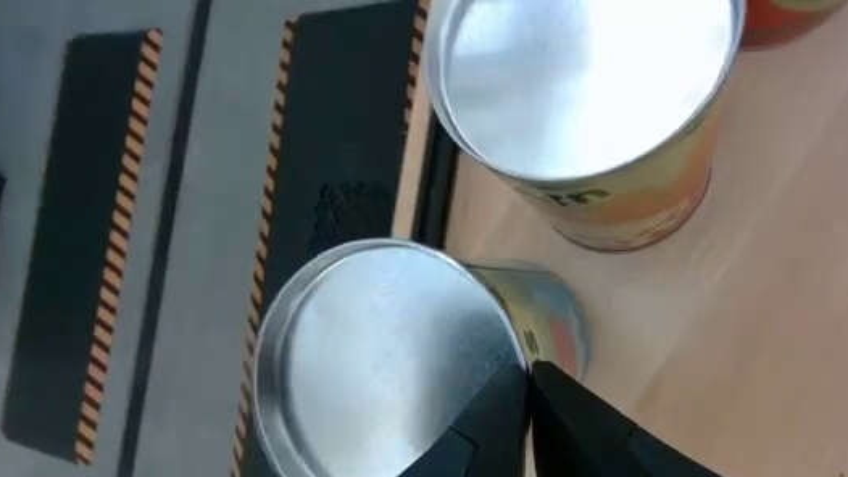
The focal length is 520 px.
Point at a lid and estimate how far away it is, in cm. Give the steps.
Pixel: (574, 79)
Opposite edges: (432, 91), (714, 91)
Span in the image = 714 − 432 = 282 px
Real span ≈ 5.9 cm
Distance = focal length × real span / span in the image = 520 × 5.9 / 282 = 10.9 cm
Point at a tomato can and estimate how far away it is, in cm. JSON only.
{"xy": [771, 29], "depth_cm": 16.7}
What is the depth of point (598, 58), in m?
0.108
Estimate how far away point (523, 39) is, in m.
0.115
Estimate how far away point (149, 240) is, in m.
1.710
